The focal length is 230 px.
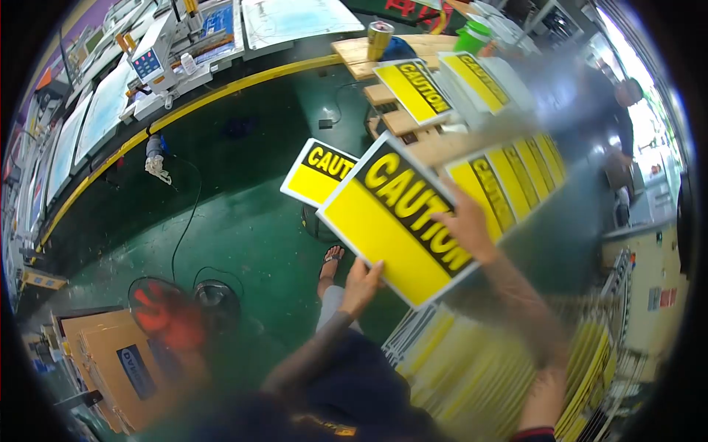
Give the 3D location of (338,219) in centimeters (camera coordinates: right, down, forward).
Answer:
(-2.0, -0.7, 53.1)

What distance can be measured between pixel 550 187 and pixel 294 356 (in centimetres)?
134.5

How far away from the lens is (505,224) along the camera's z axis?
2.478 ft

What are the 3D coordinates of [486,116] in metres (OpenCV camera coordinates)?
(0.574, -0.440, 0.727)

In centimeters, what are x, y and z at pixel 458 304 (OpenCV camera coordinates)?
(53.1, 39.1, 94.2)

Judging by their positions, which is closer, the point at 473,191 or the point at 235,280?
the point at 473,191

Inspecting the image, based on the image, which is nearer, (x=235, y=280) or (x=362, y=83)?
(x=235, y=280)

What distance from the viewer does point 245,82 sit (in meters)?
0.836

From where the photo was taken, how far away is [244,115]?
1.569 meters

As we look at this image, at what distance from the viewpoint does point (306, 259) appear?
1.474m

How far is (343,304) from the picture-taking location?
17.26 inches

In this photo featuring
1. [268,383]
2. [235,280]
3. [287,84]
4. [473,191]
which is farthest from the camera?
[287,84]

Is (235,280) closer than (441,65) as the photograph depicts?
No

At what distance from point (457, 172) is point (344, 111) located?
1.209 m

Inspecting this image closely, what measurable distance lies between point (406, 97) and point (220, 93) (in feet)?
2.758

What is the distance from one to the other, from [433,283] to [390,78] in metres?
0.841

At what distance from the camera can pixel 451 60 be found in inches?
28.58

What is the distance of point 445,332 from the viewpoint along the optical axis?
86.1 centimetres

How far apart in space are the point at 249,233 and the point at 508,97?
1.763 meters

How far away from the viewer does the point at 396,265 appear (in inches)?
19.78

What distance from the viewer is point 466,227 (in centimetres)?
36.9

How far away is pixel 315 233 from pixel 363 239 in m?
0.971

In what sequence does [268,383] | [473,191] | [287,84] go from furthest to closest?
[287,84] → [473,191] → [268,383]
